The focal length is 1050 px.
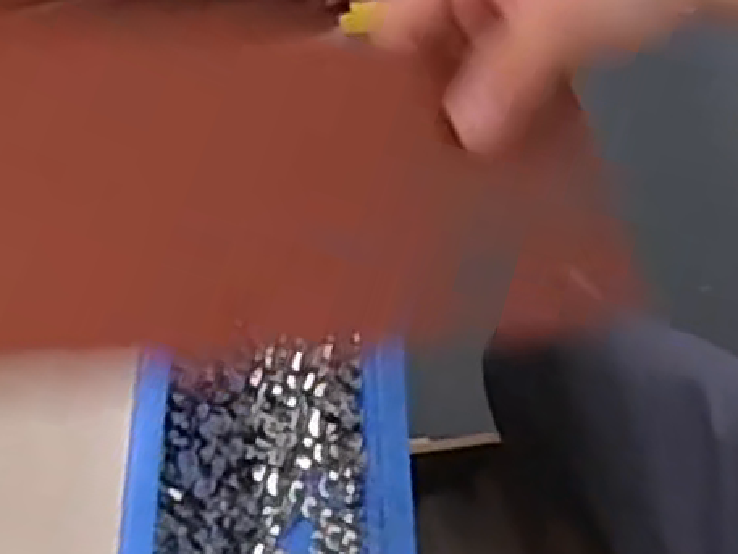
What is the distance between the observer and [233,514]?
0.462 metres

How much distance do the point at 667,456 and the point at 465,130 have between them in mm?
371

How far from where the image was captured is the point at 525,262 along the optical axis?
0.369 m

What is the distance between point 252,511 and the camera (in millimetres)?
463

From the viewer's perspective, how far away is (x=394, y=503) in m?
0.433

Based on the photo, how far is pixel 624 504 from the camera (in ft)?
2.182

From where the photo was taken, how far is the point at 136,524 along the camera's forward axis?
0.416m

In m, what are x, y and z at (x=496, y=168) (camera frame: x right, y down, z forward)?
(0.045, -0.038, 0.364)

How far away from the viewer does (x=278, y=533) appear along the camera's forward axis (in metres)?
0.459

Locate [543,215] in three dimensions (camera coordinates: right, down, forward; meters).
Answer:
(0.062, -0.022, 0.373)

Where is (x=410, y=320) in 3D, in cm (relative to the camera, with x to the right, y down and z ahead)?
(1.5, 1.4, 35.9)

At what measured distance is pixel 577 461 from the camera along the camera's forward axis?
0.670 metres

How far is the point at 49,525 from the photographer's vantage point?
0.440m

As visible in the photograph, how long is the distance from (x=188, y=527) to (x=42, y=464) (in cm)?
6.2
